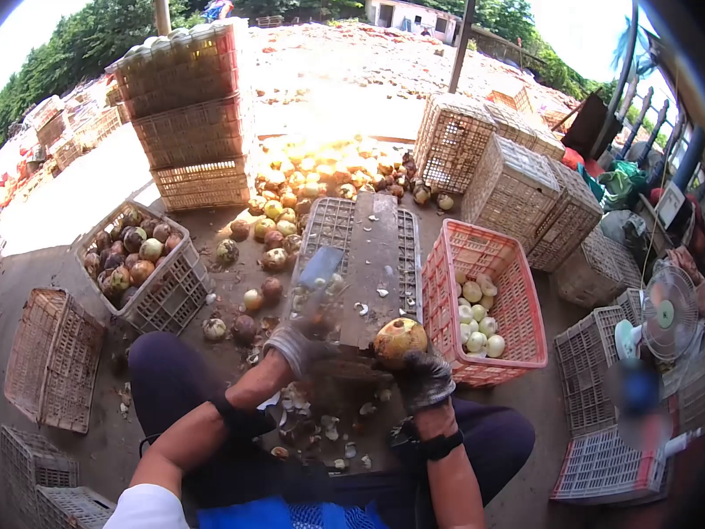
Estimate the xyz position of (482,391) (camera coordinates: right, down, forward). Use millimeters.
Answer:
(473, 439, 807)

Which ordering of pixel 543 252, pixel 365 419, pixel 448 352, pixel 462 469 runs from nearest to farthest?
pixel 462 469
pixel 448 352
pixel 365 419
pixel 543 252

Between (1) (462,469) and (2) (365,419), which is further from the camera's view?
(2) (365,419)

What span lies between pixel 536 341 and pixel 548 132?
130.9 cm

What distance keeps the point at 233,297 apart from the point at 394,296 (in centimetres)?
57.7

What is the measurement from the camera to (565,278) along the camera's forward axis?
111.0 centimetres

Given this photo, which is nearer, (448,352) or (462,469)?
(462,469)

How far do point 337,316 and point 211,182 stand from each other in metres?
0.871

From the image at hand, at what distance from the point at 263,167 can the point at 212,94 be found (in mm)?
493

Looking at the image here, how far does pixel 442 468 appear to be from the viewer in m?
0.293

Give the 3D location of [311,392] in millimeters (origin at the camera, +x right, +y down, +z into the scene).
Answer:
(-116, 383, 743)

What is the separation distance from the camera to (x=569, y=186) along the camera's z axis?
2.724ft

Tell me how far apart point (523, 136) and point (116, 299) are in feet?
6.136

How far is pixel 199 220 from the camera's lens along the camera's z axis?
1.090 metres

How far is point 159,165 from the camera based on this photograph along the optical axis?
896mm

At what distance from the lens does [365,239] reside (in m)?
0.760

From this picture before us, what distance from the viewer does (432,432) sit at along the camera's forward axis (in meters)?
0.324

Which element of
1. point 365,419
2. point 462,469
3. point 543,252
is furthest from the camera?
point 543,252

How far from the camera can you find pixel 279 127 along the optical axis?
5.354 feet

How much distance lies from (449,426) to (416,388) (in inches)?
3.25

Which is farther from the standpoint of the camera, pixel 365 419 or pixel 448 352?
pixel 365 419

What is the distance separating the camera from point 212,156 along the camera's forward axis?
3.063ft

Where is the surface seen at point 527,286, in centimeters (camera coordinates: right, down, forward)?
(60.0, 6.6, 78.8)
